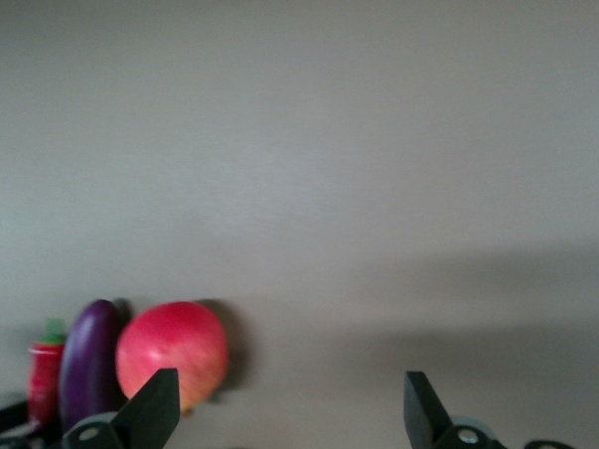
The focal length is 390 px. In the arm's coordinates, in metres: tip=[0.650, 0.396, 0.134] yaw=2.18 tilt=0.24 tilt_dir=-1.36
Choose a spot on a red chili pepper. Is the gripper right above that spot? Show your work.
Red chili pepper: at (43, 399)
Spot straight below the gripper: (343, 314)
Offset right in the image ~ -0.245 m
Offset up in the image ~ -0.072 m
Image right, in the arm's axes = (cos(yaw), sin(yaw)) = (cos(2.18), sin(2.18)) = (-0.572, 0.820)
Image up, in the arm's axes = (-sin(yaw), cos(yaw)) = (-0.820, -0.572)
Move = offset right * image right + offset up * image up = -0.245 * (-0.572, 0.820) + (-0.072) * (-0.820, -0.572) = (0.199, -0.160) m
New position = tip + move = (0.650, 0.396) + (0.199, -0.160) = (0.849, 0.236) m
Distance to move = sqrt(0.199**2 + (-0.160)**2) = 0.255 m
Lined up (within 0.02 m)? 0.255 >= 0.02, so no
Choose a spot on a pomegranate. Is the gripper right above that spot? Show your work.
Pomegranate: at (180, 335)
Spot straight below the gripper: (343, 314)
Offset right in the image ~ -0.101 m
Offset up in the image ~ -0.004 m
Image right, in the arm's axes = (cos(yaw), sin(yaw)) = (cos(2.18), sin(2.18)) = (-0.572, 0.820)
Image up, in the arm's axes = (-sin(yaw), cos(yaw)) = (-0.820, -0.572)
Move = offset right * image right + offset up * image up = -0.101 * (-0.572, 0.820) + (-0.004) * (-0.820, -0.572) = (0.061, -0.081) m
New position = tip + move = (0.650, 0.396) + (0.061, -0.081) = (0.711, 0.315) m
Distance to move = sqrt(0.061**2 + (-0.081)**2) = 0.101 m
Lined up (within 0.02 m)? 0.101 >= 0.02, so no
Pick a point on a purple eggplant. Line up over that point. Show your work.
Purple eggplant: at (89, 386)
Spot straight below the gripper: (343, 314)
Offset right in the image ~ -0.198 m
Offset up in the image ~ -0.057 m
Image right, in the arm's axes = (cos(yaw), sin(yaw)) = (cos(2.18), sin(2.18)) = (-0.572, 0.820)
Image up, in the arm's axes = (-sin(yaw), cos(yaw)) = (-0.820, -0.572)
Move = offset right * image right + offset up * image up = -0.198 * (-0.572, 0.820) + (-0.057) * (-0.820, -0.572) = (0.160, -0.130) m
New position = tip + move = (0.650, 0.396) + (0.160, -0.130) = (0.810, 0.266) m
Distance to move = sqrt(0.160**2 + (-0.130)**2) = 0.206 m
Lined up before moving (within 0.02 m)? 0.206 >= 0.02, so no
